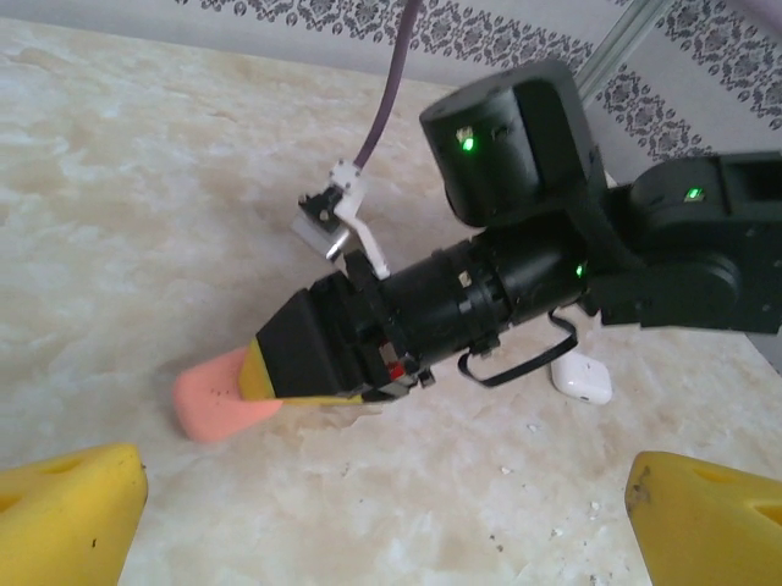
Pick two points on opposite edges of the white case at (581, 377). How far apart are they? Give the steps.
Real span ≈ 3.9 cm
Opposite edges: (575, 397), (588, 357)
Span in the image = √((588 - 575)² + (397 - 357)²) = 42 px
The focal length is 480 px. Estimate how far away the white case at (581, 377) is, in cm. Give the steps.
Distance from the camera = focal length · real span / span in the image = 480 · 3.9 / 42 = 44.6 cm
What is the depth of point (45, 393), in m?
0.265
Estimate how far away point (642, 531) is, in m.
0.081
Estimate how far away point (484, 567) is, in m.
0.307
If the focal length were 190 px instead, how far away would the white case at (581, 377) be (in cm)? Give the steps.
Distance from the camera = focal length · real span / span in the image = 190 · 3.9 / 42 = 17.6 cm
